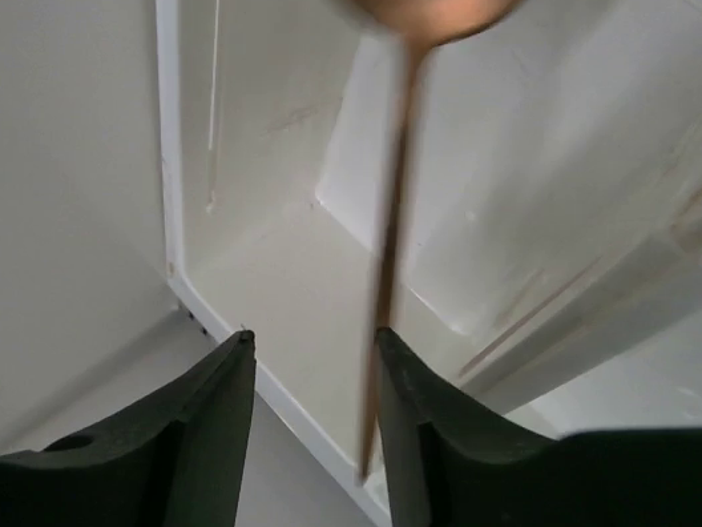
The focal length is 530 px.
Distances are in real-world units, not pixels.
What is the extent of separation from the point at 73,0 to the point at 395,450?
313 mm

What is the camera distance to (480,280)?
25.0cm

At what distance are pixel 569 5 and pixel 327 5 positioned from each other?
0.084m

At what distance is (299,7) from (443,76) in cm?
6.1

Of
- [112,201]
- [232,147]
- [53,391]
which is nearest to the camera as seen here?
[232,147]

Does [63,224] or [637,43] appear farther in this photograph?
[63,224]

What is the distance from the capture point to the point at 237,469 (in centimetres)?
11.8

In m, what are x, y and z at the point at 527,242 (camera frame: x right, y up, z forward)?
(0.072, 0.008, 0.219)

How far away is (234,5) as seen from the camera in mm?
162

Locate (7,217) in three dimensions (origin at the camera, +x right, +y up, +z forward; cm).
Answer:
(-25.1, 3.4, 37.2)

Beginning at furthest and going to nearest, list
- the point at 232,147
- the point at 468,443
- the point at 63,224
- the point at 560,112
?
the point at 63,224
the point at 232,147
the point at 560,112
the point at 468,443

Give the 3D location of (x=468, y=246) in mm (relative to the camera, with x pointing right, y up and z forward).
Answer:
(54, 8, 244)

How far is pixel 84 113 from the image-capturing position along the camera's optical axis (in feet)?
1.172

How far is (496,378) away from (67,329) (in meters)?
0.532

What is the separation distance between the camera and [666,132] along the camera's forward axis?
0.527ft

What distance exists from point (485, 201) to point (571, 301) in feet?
0.366

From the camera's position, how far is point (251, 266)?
0.918 ft

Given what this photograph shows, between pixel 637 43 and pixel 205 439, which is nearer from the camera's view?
pixel 205 439

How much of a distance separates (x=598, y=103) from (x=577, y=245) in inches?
2.18

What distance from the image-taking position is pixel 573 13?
0.531 feet

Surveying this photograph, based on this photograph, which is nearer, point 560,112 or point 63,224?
point 560,112

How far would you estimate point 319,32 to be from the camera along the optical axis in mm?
202

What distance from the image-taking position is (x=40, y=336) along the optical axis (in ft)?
1.718
